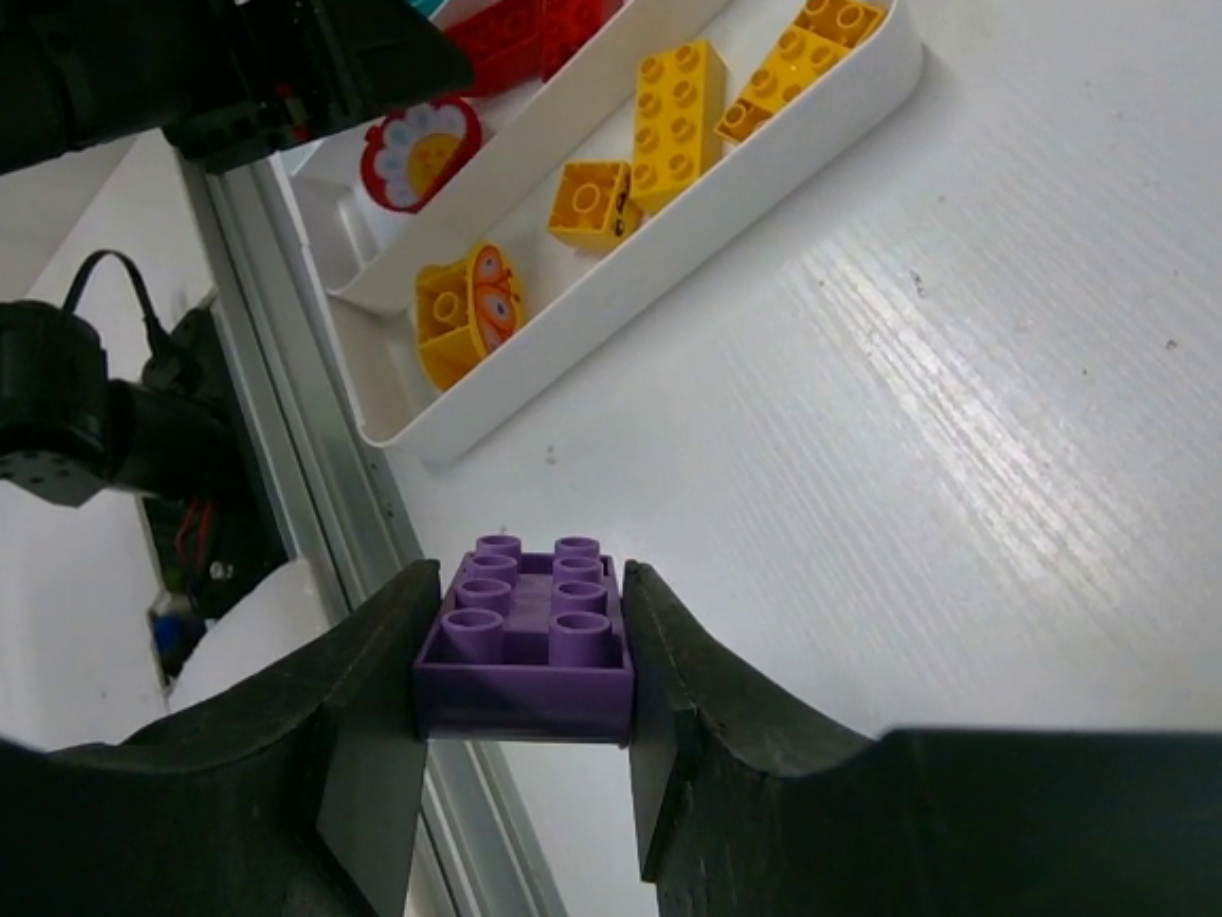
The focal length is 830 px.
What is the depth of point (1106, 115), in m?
0.264
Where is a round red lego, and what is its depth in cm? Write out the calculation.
Location: (420, 147)
Endpoints: (370, 193), (463, 101)
Size in the image = sqrt((463 - 370)**2 + (193 - 101)**2) = 131 px
Real size ~ 6.3 cm
Depth = focal length * real size / size in the image = 830 * 6.3 / 131 = 39.9 cm
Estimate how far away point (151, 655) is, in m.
0.508
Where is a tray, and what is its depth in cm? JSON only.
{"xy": [716, 13], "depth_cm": 35.1}
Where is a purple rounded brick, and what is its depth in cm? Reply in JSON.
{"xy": [579, 634], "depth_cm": 12.2}
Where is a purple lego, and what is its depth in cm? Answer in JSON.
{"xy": [524, 659], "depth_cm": 12.7}
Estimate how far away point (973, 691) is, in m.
0.256
